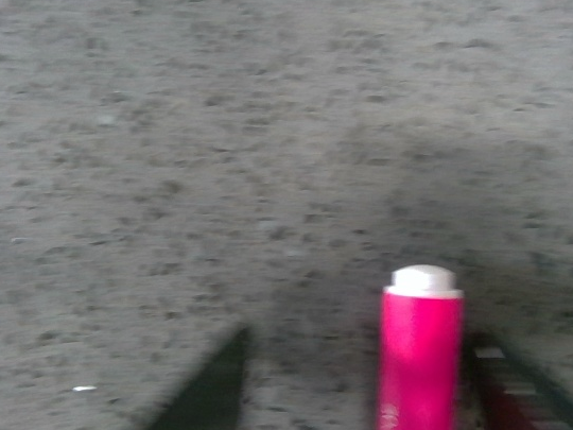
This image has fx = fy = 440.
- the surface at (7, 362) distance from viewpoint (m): 0.11
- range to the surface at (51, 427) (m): 0.11
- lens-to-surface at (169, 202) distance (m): 0.11
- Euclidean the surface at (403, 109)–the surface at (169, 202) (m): 0.06
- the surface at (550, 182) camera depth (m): 0.09
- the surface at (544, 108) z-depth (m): 0.09
